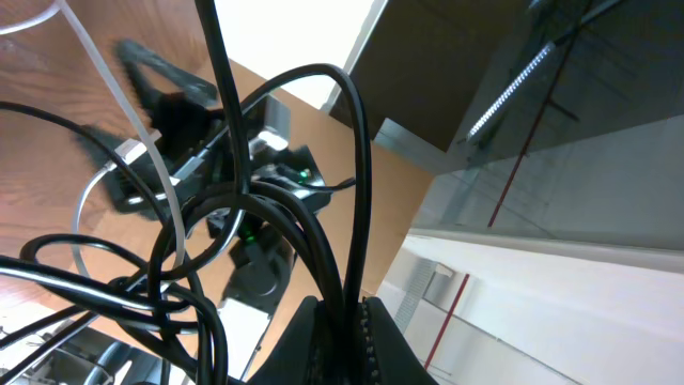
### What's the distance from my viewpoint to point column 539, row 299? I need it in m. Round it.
1.9

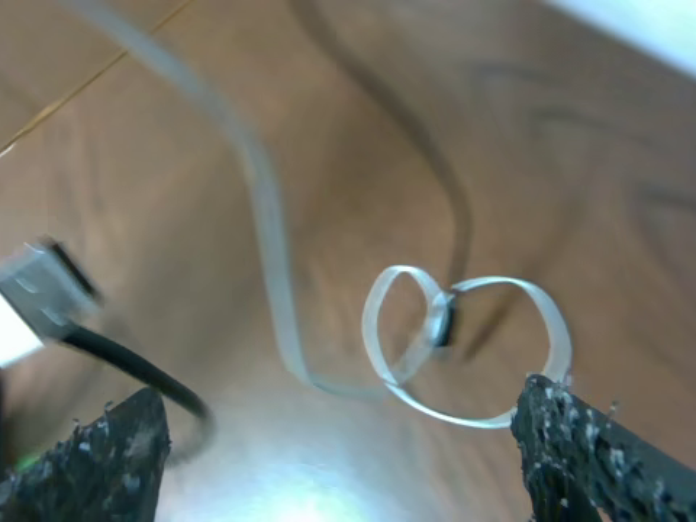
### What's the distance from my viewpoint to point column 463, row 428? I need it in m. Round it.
0.3

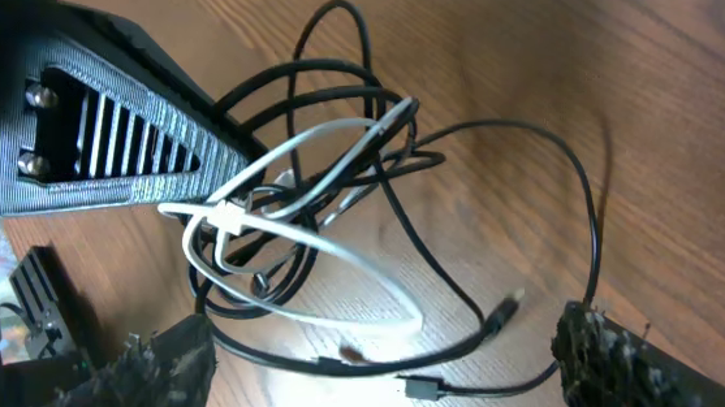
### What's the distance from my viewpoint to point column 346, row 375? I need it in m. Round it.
0.4

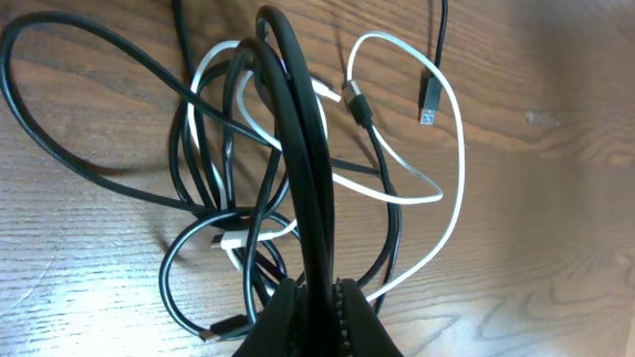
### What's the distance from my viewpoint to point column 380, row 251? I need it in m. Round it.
0.3

